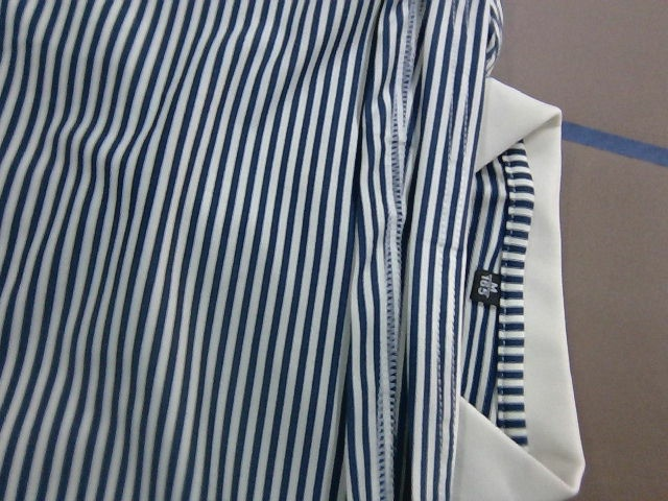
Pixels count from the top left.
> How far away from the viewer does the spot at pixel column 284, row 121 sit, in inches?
Approximately 7.9 inches.
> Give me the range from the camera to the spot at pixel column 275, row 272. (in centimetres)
Approximately 18.8 centimetres.
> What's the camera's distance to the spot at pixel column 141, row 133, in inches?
Approximately 7.4 inches.
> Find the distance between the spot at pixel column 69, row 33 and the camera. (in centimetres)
Approximately 18.9 centimetres.
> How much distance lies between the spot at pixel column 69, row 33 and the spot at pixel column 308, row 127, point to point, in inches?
Approximately 3.9 inches.
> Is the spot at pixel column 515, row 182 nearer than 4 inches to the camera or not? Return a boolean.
False
